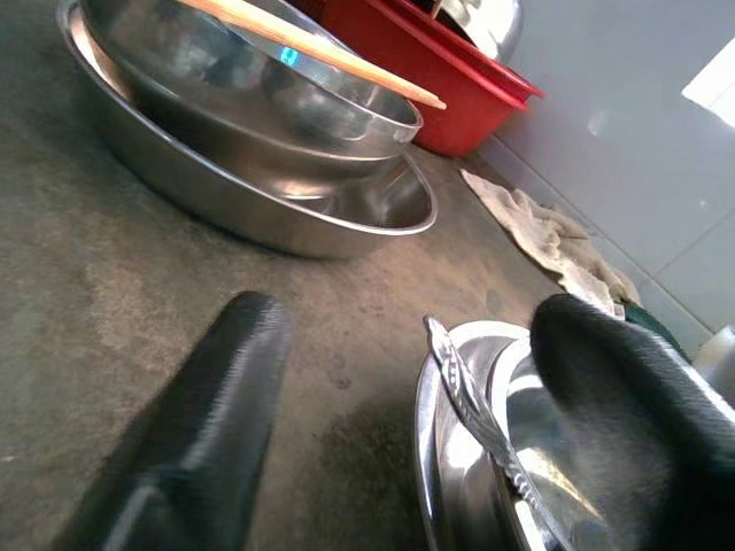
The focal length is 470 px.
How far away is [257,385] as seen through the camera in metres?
0.069

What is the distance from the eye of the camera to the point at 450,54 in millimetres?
413

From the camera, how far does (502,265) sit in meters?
0.354

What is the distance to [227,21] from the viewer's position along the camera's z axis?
0.133 meters

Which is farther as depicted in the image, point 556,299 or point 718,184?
point 718,184

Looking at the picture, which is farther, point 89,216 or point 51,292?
point 89,216

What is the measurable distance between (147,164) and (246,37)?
0.056m

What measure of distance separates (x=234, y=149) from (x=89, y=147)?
0.058 metres

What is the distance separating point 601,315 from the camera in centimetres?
8.5

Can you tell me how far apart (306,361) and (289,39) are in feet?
0.352

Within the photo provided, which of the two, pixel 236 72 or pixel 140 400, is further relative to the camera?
pixel 236 72

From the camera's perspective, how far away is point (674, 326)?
1.561 ft

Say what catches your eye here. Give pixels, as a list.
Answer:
- spoon handle [459,385]

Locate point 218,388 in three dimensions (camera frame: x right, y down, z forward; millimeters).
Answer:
(-21, 16, 63)

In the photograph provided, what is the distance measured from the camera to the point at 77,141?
17.1cm

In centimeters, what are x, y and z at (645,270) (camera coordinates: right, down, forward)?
(29.8, 0.2, 50.0)

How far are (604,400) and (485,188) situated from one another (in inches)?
17.60

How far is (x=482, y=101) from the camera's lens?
45.3 centimetres
